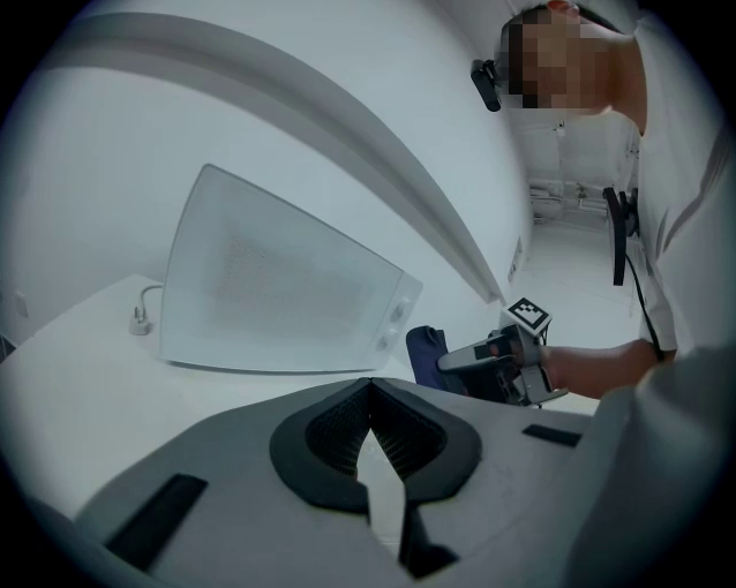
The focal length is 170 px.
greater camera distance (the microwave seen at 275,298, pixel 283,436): the microwave seen at 275,298
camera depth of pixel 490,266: 50 inches
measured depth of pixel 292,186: 20 inches
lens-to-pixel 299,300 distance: 10 inches
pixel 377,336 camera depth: 15 inches
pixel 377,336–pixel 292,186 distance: 22 inches
